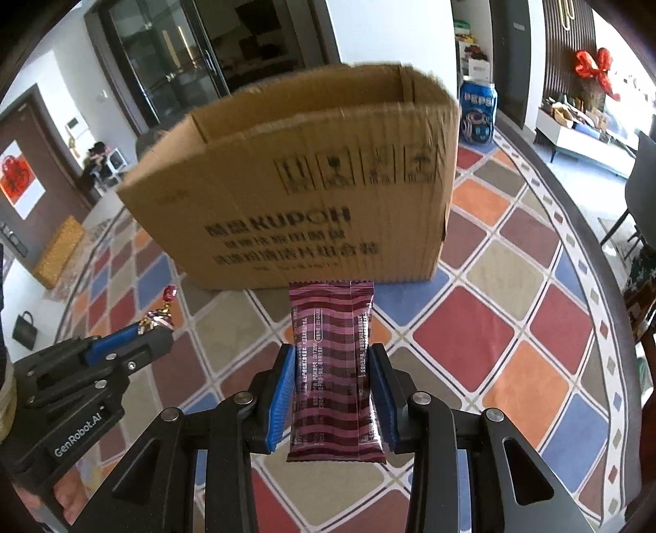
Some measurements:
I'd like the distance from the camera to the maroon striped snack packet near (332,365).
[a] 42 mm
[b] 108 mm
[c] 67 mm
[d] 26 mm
[b]
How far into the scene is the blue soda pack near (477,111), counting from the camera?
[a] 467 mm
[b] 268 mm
[b]
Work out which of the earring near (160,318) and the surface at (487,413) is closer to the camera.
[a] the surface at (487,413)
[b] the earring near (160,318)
[a]
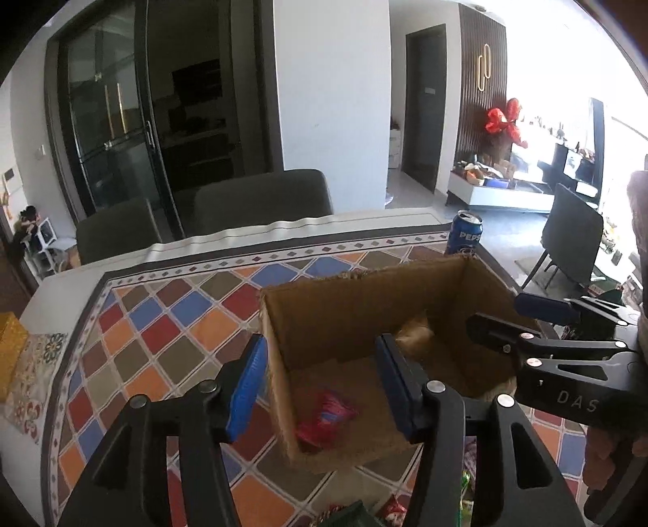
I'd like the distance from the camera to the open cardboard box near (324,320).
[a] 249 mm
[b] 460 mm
[a]
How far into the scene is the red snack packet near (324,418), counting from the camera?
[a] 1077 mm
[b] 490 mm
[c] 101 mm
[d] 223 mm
[d]
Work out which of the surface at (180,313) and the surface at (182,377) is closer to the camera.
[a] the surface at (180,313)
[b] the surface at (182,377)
[b]
